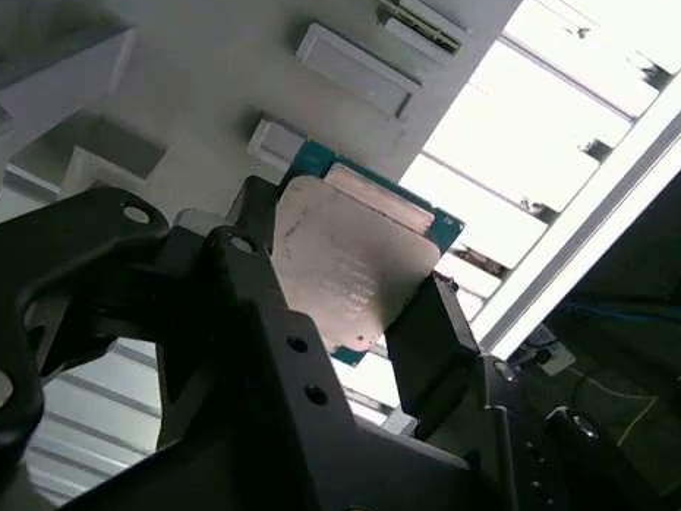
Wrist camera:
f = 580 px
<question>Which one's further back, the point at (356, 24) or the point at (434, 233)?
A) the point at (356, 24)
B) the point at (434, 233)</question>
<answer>A)</answer>
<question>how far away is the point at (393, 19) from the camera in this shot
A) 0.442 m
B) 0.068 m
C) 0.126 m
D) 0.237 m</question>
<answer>D)</answer>
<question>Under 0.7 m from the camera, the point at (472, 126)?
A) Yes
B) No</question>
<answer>A)</answer>
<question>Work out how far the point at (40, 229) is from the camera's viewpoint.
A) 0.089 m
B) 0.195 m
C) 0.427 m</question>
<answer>A)</answer>
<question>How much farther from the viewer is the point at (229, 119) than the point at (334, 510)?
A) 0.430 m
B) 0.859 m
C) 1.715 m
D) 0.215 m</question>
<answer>D)</answer>
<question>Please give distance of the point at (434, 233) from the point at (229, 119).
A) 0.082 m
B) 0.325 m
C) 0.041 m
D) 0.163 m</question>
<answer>D)</answer>
